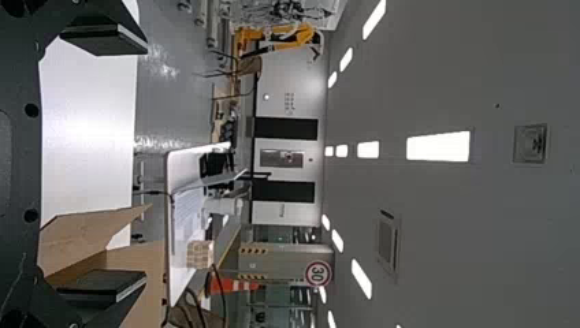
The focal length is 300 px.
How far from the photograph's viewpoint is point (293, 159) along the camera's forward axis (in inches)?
378.15

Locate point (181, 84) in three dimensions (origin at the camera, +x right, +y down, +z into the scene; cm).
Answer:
(-116.9, -84.7, 316.0)

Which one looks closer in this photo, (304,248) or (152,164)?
(152,164)

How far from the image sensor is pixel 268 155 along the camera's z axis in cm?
958.2

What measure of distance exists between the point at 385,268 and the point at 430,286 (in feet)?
4.022

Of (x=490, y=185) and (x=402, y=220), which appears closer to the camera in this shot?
(x=490, y=185)

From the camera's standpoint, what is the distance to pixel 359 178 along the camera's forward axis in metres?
6.031

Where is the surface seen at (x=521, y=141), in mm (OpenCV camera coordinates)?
(1546, -144, 1958)

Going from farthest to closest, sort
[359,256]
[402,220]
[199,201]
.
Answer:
[359,256], [402,220], [199,201]

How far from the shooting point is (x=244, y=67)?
438.1cm

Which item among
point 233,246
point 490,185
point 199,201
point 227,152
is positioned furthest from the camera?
point 233,246

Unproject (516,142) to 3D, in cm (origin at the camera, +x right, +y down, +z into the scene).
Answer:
(154.9, -13.8, 201.0)

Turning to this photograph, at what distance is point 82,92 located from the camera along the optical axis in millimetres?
432

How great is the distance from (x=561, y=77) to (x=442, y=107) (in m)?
1.297

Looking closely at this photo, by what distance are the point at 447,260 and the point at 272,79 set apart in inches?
305.34

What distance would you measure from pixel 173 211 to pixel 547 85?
221.6 cm

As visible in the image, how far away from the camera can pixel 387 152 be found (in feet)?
14.739

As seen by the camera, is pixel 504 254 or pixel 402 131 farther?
pixel 402 131

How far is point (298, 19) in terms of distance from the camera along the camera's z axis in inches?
151.37

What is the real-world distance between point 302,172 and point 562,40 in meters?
8.115

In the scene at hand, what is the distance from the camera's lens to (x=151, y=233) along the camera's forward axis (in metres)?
2.534

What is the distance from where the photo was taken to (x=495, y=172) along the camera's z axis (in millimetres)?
2199

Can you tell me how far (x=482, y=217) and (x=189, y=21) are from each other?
348.0cm
